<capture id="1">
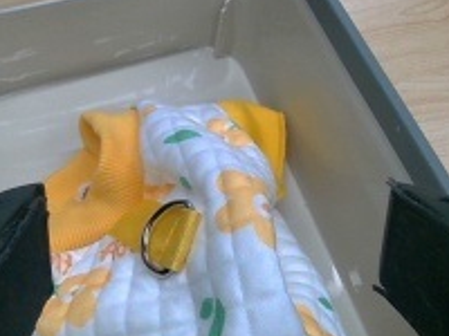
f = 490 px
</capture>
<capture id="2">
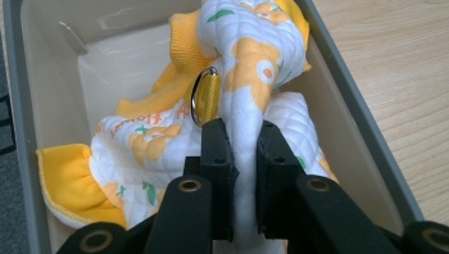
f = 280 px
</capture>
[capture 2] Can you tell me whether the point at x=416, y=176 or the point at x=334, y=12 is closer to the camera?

The point at x=416, y=176.

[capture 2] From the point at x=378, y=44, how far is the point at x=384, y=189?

18.3 cm.

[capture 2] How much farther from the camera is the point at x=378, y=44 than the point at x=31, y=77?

11.5 cm.

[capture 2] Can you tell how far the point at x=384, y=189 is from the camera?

16.3 cm.

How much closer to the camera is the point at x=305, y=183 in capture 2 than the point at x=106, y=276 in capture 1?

8.8 cm.

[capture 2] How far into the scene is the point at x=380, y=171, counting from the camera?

16.3 cm.

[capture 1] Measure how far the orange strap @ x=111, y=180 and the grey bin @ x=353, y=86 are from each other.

10.0 cm.

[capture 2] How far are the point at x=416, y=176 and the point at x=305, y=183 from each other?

22.8 cm.

